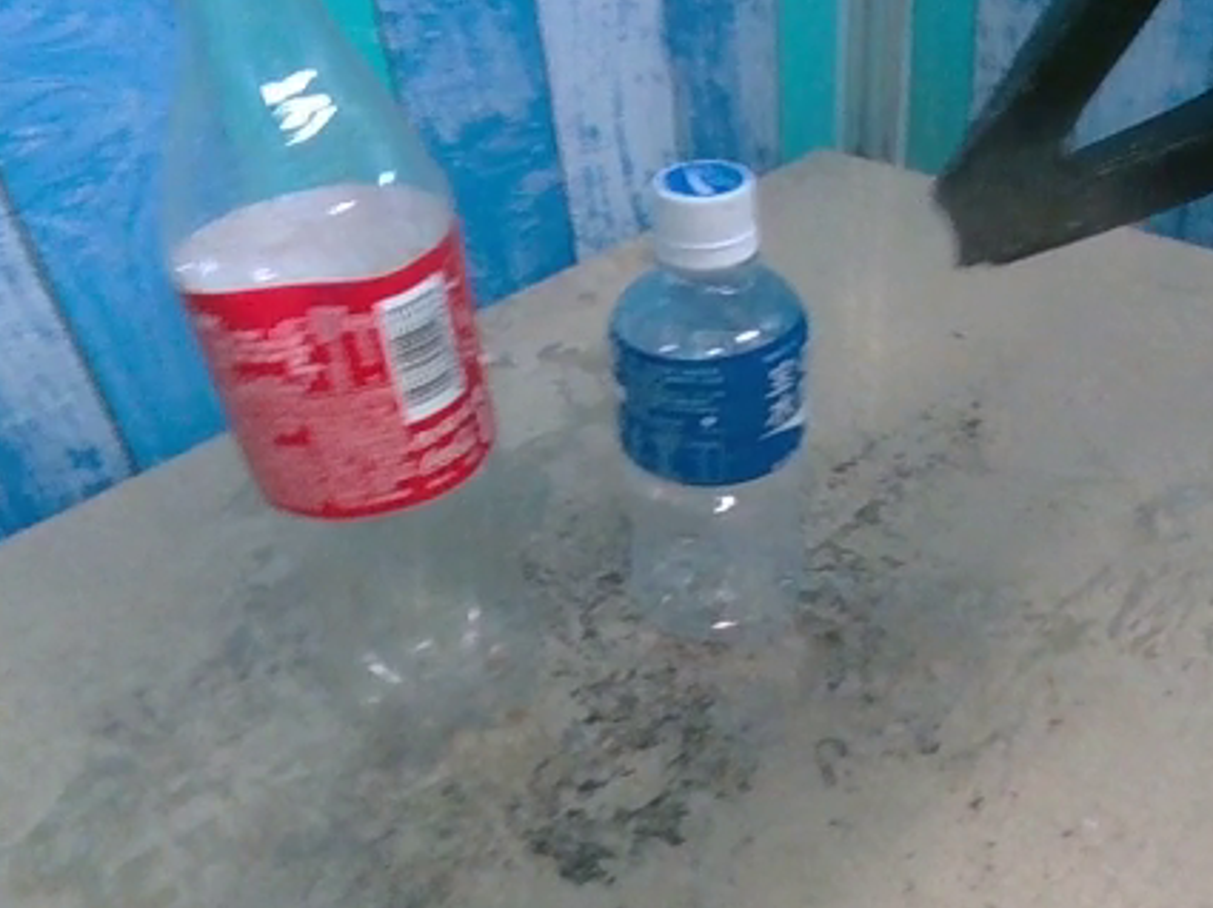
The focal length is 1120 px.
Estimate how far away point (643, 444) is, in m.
0.36
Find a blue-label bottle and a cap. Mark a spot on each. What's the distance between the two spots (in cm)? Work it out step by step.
Blue-label bottle: at (709, 386), depth ≈ 33.5 cm
Cap: at (703, 209), depth ≈ 31.3 cm
Gap in the image plane ≈ 4.6 cm
Depth gap = 33.5 − 31.3 = 2.2 cm
Distance = √(gap in the image plane² + depth gap²) = √(4.6² + 2.2²) = 5.1 cm
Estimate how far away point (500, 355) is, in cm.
58.1
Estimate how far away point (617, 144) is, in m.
0.67
